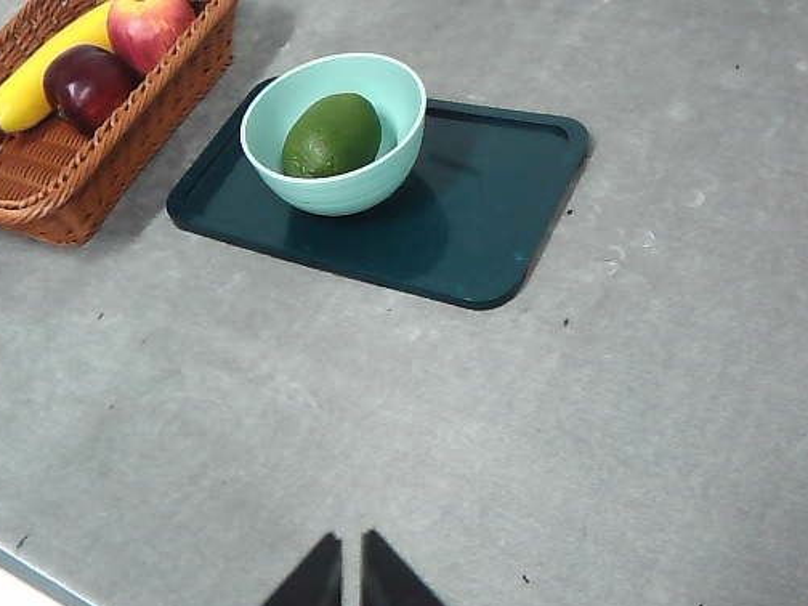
Input: 11 cm of clearance, enough for the dark green avocado? Return JSON.
Output: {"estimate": true}
Input: Distance of the dark tray from the lens, in cm? Return JSON.
Output: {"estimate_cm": 46.4}
